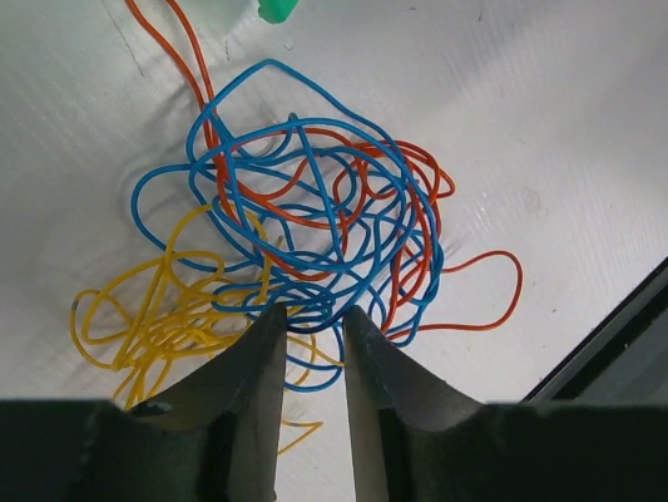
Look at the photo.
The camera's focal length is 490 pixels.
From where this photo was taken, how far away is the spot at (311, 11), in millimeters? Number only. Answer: 160
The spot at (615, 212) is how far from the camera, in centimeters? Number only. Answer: 27.2
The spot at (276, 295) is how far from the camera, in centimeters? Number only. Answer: 18.1
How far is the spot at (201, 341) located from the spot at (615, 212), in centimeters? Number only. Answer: 23.0
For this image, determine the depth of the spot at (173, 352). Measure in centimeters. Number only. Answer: 17.4
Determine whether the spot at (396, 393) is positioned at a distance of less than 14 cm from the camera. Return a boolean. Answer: true
